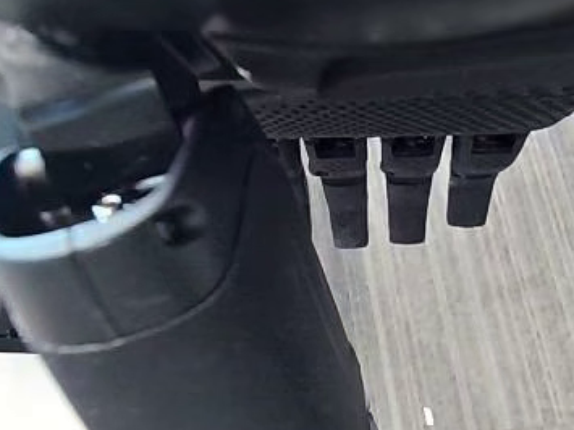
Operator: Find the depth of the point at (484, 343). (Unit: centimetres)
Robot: 66.6 centimetres.
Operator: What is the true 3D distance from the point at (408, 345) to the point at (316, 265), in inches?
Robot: 29.0 inches.
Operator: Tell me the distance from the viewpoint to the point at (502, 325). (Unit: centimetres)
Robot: 65.2 centimetres.
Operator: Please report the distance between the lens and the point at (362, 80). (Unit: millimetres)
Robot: 62 millimetres.
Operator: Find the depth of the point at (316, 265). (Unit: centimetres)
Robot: 7.3 centimetres.
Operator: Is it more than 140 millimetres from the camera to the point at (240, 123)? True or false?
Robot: False.
